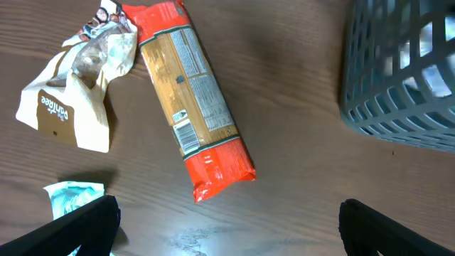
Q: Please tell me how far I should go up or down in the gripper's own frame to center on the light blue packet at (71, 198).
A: Down: 5.1 inches.
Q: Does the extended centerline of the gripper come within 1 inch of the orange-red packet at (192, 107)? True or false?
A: False.
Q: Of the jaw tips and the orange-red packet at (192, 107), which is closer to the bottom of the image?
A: The jaw tips.
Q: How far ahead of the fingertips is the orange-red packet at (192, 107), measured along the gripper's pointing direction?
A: 8.9 inches.
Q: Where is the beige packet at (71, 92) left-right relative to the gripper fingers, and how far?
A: Left: 8.0 inches.
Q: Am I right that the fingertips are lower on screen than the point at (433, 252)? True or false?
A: False.
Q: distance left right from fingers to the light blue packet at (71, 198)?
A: Left: 7.6 inches.
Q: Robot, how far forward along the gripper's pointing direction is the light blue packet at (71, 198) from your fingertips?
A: 5.7 inches.
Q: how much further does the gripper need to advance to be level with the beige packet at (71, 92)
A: 8.4 inches.
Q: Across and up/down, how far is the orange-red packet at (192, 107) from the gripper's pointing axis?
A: Left: 2.0 inches, down: 1.6 inches.
